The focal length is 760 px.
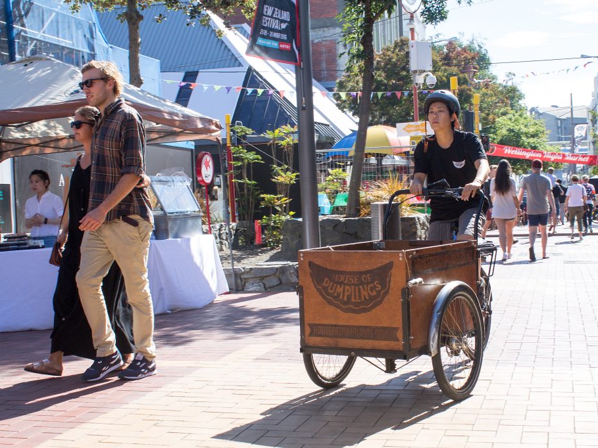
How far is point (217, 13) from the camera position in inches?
575

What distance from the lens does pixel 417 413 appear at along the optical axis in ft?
14.5

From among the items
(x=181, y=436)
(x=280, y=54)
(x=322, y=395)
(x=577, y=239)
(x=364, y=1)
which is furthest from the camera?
(x=577, y=239)

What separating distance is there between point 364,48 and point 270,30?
370 centimetres

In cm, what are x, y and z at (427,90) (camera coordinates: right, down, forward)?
(510, -527, 3011)

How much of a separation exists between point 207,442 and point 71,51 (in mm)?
16548

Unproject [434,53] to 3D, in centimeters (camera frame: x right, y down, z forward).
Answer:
(714, -899, 4010)

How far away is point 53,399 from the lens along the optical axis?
16.7ft

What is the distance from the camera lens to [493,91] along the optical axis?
47498 millimetres

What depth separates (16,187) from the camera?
16.7 metres

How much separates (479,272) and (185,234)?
4668 millimetres

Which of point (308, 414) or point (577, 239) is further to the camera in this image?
point (577, 239)

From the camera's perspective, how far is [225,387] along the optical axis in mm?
5253

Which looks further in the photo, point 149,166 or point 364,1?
point 149,166

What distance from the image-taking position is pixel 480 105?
44514 mm

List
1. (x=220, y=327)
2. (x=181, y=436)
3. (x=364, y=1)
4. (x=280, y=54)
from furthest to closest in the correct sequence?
(x=364, y=1)
(x=280, y=54)
(x=220, y=327)
(x=181, y=436)

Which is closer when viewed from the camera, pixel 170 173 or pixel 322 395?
pixel 322 395

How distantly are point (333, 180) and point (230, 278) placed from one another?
6.20 m

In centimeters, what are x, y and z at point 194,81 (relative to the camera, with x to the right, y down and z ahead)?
(-429, -584, 3110)

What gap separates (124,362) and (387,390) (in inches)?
83.8

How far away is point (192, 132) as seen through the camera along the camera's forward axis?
10127 millimetres

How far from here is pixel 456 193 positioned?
508 centimetres

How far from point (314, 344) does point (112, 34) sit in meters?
33.6
